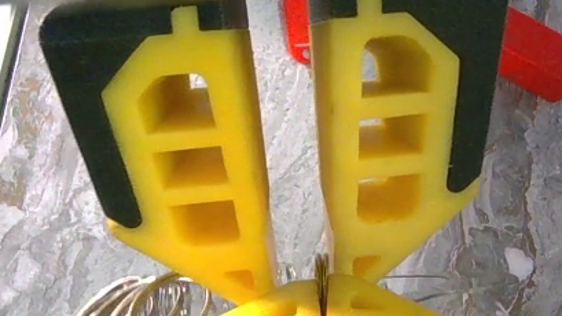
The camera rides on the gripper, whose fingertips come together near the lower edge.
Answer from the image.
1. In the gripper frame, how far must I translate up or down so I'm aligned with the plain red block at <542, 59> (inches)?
It's 1.6 inches down in the gripper's frame.
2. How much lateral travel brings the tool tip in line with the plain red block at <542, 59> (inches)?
Looks like 5.3 inches right.
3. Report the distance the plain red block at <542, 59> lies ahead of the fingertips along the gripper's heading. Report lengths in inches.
9.0 inches more.
